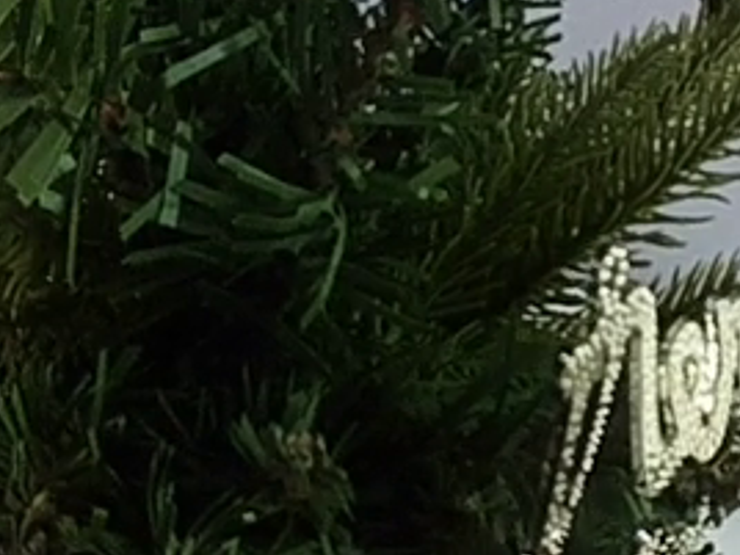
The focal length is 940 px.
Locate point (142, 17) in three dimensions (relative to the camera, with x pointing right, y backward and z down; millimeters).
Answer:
(-26, -100, -28)

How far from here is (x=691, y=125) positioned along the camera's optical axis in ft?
0.511

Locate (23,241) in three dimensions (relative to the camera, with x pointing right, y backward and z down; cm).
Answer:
(-3.5, -9.0, -0.3)

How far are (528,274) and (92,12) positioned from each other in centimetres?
9.8

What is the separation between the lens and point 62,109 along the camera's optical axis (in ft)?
0.291

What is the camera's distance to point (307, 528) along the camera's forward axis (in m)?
0.089

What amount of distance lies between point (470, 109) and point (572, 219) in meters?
0.056

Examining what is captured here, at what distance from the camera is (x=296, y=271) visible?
108 mm

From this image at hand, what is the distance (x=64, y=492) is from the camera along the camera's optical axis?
8.6 cm

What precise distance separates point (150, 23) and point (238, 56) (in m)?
0.011

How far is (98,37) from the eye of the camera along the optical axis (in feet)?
0.301

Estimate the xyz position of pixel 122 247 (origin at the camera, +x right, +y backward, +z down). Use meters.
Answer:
(-0.027, -0.101, -0.003)

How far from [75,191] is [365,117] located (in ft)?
0.112

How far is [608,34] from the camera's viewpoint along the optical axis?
28.05 inches

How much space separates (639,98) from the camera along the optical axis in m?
0.162

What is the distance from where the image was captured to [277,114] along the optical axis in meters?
0.109
